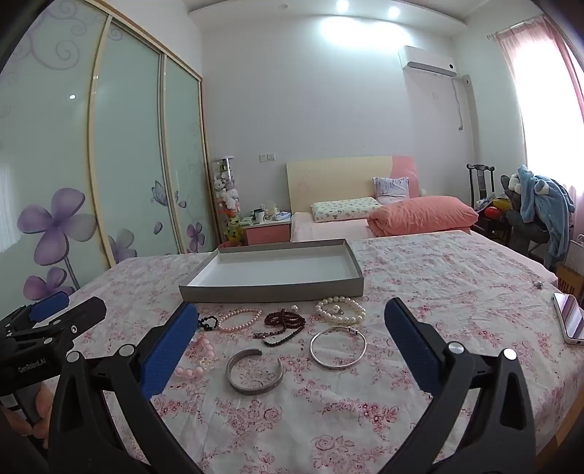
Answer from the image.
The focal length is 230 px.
pixel <158, 339>-pixel <171, 207> closer to camera:
Pixel <158, 339>
pixel <206, 126> camera depth:
2.26 m
pixel <260, 178> camera depth:
2.43 m
pixel <408, 295> camera depth:
0.33 m
closer one (pixel <188, 186>, pixel <325, 170>):
Pixel <188, 186>
